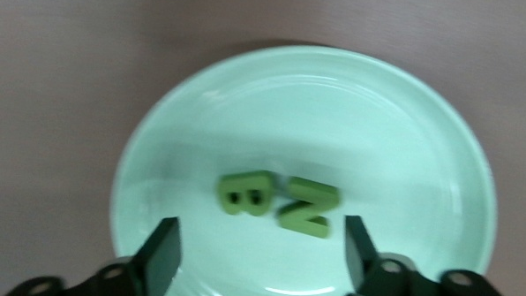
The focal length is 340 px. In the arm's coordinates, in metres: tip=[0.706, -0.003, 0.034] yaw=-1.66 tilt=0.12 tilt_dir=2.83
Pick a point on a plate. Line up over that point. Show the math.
Plate: at (336, 118)
Going straight down, the gripper lands at: (265, 201)
Gap right in the picture ≈ 0.039 m
Gap up in the picture ≈ 0.045 m
Picture right, in the arm's axes = (cos(yaw), sin(yaw)) = (cos(-1.66), sin(-1.66)) = (-0.089, -0.996)
Picture up, in the arm's axes = (-sin(yaw), cos(yaw)) = (0.996, -0.089)
Move = gap right × picture right + gap up × picture up = 0.039 × (-0.089, -0.996) + 0.045 × (0.996, -0.089) = (0.041, -0.043) m
Goal = tip + move = (0.706, -0.003) + (0.041, -0.043) = (0.747, -0.046) m
Distance to move = √(0.041² + (-0.043)²) = 0.059 m
Lined up before moving (within 0.02 m)? 0.059 ≥ 0.02, so no
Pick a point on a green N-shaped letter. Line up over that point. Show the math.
Green N-shaped letter: at (298, 216)
Going straight down, the gripper lands at: (265, 201)
Gap right in the picture ≈ 0.018 m
Gap up in the picture ≈ -0.010 m
Picture right, in the arm's axes = (cos(yaw), sin(yaw)) = (cos(-1.66), sin(-1.66)) = (-0.089, -0.996)
Picture up, in the arm's axes = (-sin(yaw), cos(yaw)) = (0.996, -0.089)
Move = gap right × picture right + gap up × picture up = 0.018 × (-0.089, -0.996) + (-0.010) × (0.996, -0.089) = (-0.012, -0.017) m
Goal = tip + move = (0.706, -0.003) + (-0.012, -0.017) = (0.694, -0.020) m
Distance to move = √((-0.012)² + (-0.017)²) = 0.021 m
Lined up before moving (within 0.02 m)? 0.021 ≥ 0.02, so no
